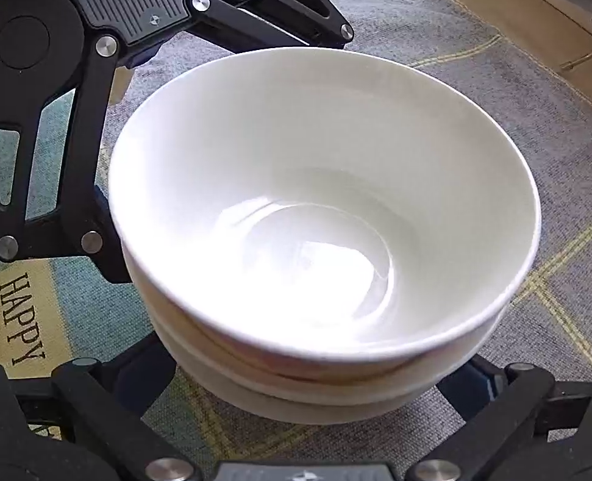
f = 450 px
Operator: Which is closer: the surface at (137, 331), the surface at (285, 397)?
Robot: The surface at (285, 397).
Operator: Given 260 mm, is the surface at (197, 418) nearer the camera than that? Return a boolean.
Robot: True
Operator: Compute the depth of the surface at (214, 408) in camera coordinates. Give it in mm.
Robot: 162 mm.
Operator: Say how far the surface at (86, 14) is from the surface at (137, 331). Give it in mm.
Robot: 123 mm.
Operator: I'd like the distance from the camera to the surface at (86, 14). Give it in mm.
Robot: 122 mm.
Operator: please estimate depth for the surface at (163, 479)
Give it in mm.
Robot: 55 mm.
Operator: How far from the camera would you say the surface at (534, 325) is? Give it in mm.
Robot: 182 mm.
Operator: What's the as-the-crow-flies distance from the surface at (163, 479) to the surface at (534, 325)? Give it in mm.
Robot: 179 mm.
